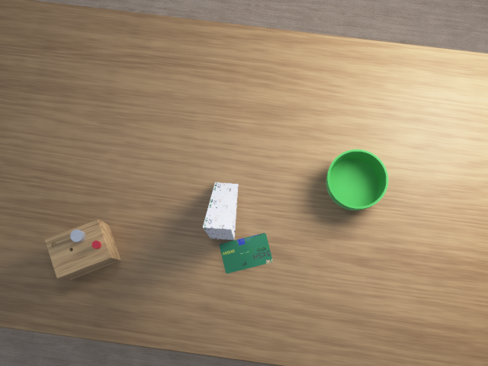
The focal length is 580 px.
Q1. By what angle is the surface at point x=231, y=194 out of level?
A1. Approximately 60°

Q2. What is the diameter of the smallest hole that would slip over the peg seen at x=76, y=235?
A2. Approximately 20 millimetres

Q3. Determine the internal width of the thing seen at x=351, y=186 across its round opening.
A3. Approximately 98 millimetres

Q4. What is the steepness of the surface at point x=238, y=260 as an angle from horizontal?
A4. Approximately 0°

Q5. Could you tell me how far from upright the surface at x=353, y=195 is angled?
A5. Approximately 90°

